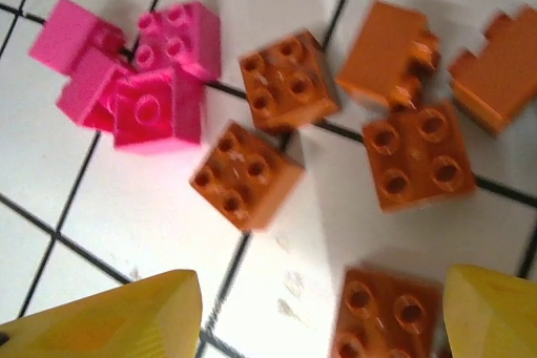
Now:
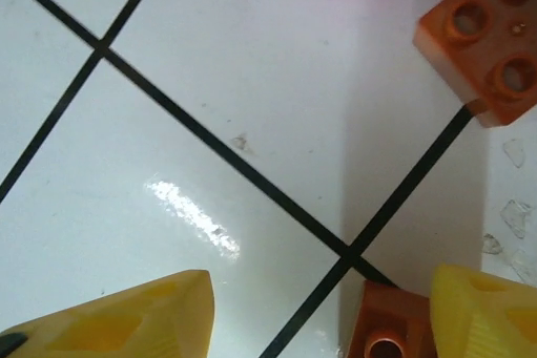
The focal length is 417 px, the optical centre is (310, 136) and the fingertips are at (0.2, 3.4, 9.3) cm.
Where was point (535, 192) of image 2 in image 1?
[300, 264]
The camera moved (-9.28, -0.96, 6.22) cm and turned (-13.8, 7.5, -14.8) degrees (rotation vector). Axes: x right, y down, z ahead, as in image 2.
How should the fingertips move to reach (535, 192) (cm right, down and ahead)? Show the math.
Same point in image 1: (300, 264)
Lens distortion: small
With the camera's turn undone = (300, 264) rotated by (13.8, -7.5, 14.8) degrees = (228, 148)
Parallax in x = 228 - 535 = -307 px
Pixels from centre = 228 - 310 = -82 px
Depth = (focal length · move right - pixels from centre · move ahead) / parallax = (417 · (-9.28) - (-82) · 6.22) / (-307) = (-3869.76 - (-510.04)) / (-307) = -3359.72 / (-307) = 10.9 cm
Right of the camera = (x - centre x) · depth / focal length = (535 - 310) · 10.9 / 417 = 5.9 cm
Down from the camera = (y - centre y) · depth / focal length = (192 - 136) · 10.9 / 417 = 1.5 cm
Offset = (right, down, depth) - fingertips = (5.9, 1.5, 10.9) - (0.2, 3.4, 9.3) = (5.7, -1.9, 1.6) cm
Between the fingers? no
